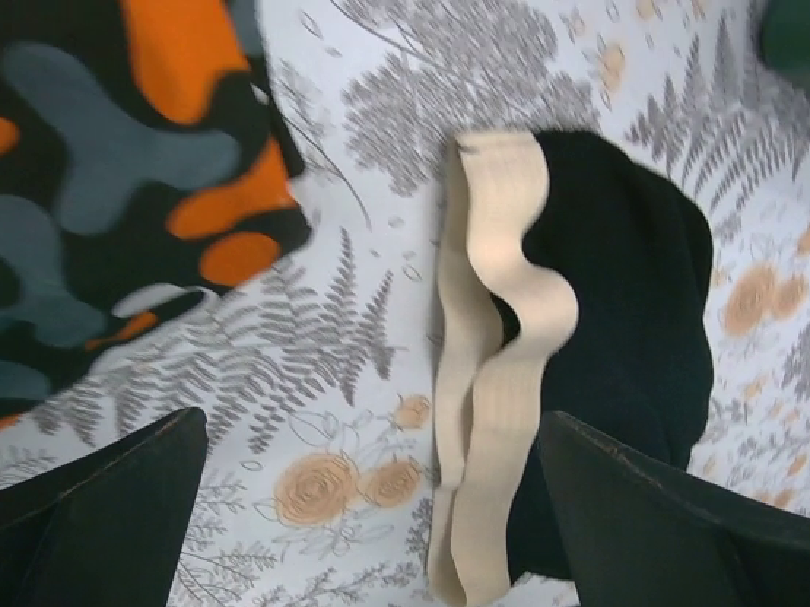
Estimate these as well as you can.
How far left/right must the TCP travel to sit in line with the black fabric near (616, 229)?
10.9 centimeters to the right
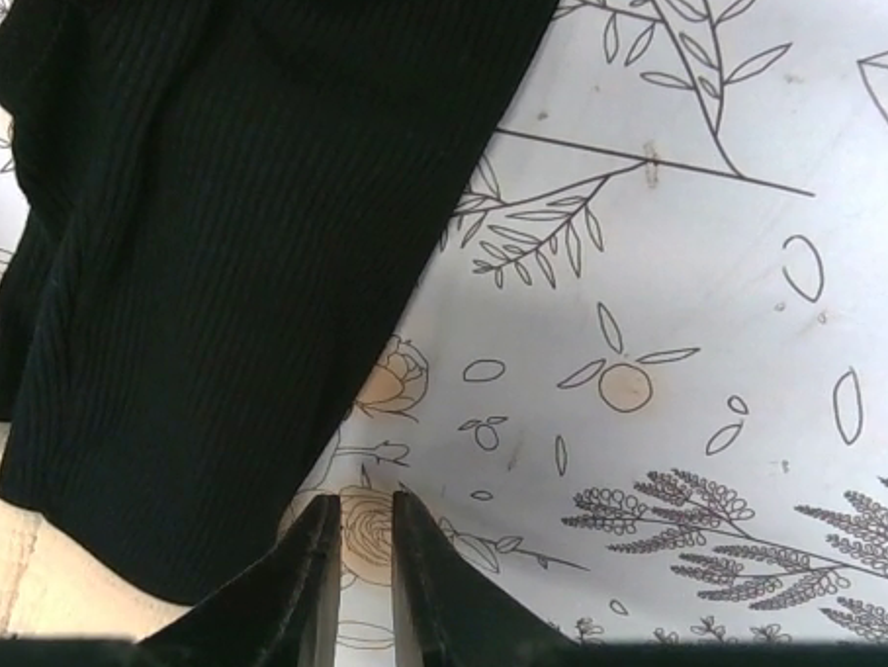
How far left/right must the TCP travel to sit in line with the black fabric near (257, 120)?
1.8 centimeters to the left
